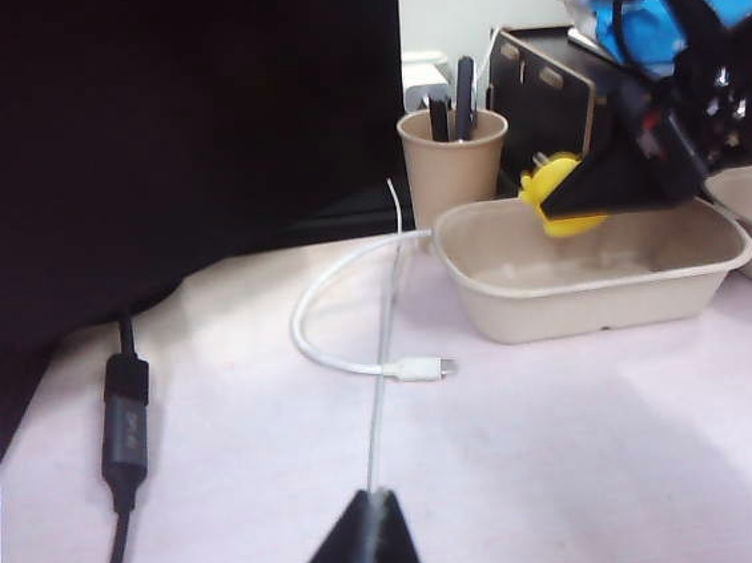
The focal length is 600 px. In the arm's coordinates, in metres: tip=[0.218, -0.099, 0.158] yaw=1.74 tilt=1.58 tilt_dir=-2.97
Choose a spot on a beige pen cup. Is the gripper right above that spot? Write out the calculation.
Beige pen cup: pixel (453, 163)
Where the gripper would land: below the image
Error right in the image ≈ 0.014 m
Error up in the image ≈ 0.310 m
Image right, in the arm's axes = (cos(yaw), sin(yaw)) = (cos(1.74), sin(1.74)) = (-0.168, 0.986)
Image up, in the arm's axes = (-sin(yaw), cos(yaw)) = (-0.986, -0.168)
Move = error right × image right + error up × image up = 0.014 × (-0.168, 0.986) + 0.310 × (-0.986, -0.168) = (-0.308, -0.038) m
Goal = tip + move = (0.218, -0.099) + (-0.308, -0.038) = (-0.090, -0.137) m
Distance to move = √((-0.308)² + (-0.038)²) = 0.310 m
Lined up (within 0.02 m)? 0.310 ≥ 0.02, so no
